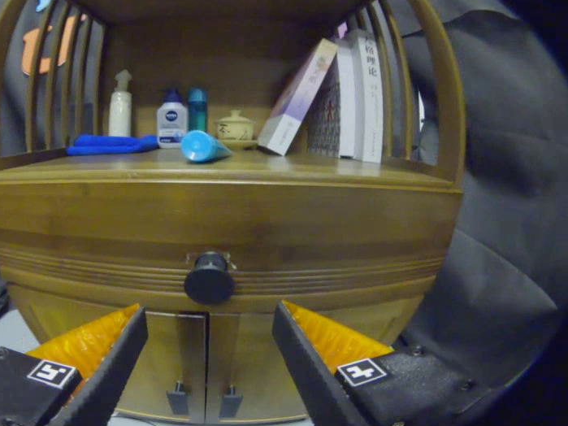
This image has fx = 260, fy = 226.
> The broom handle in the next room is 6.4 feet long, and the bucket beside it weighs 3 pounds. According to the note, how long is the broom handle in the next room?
6.4 feet
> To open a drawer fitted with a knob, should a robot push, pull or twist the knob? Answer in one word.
Pull
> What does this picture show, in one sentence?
A two-fingered gripper in front of a wooden cabinet, with books, bottles, a small lidded pot and something blue and folded on its shelf.
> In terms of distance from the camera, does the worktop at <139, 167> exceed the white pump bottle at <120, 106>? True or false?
false
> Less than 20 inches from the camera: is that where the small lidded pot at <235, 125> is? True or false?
true
